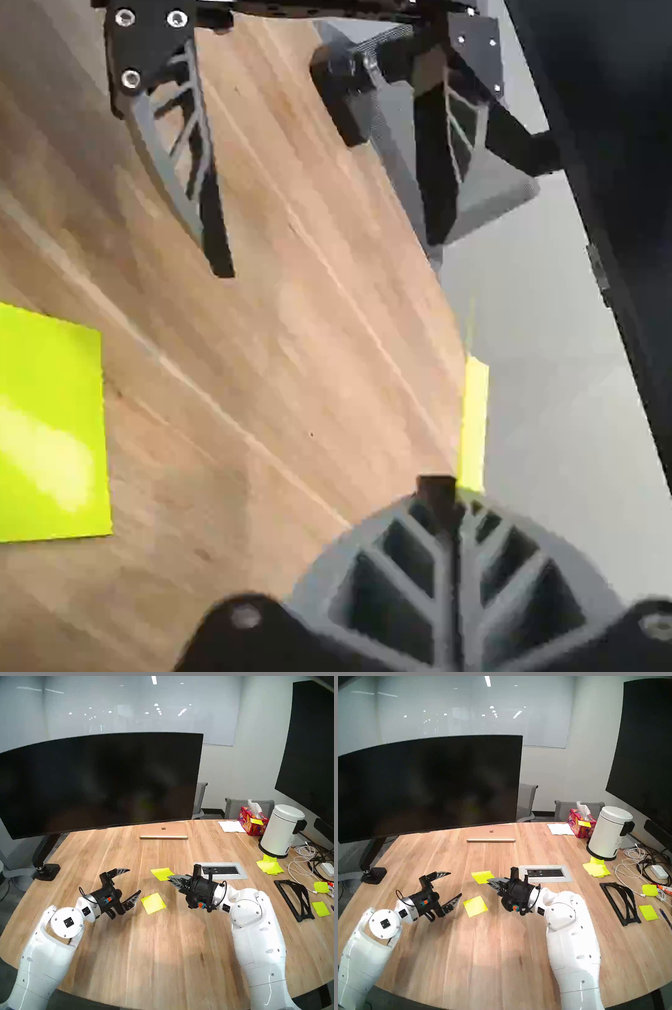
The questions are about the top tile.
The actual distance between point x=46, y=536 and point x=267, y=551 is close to 14 cm.
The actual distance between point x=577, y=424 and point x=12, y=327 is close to 287 cm.
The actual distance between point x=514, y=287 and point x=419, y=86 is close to 245 cm.
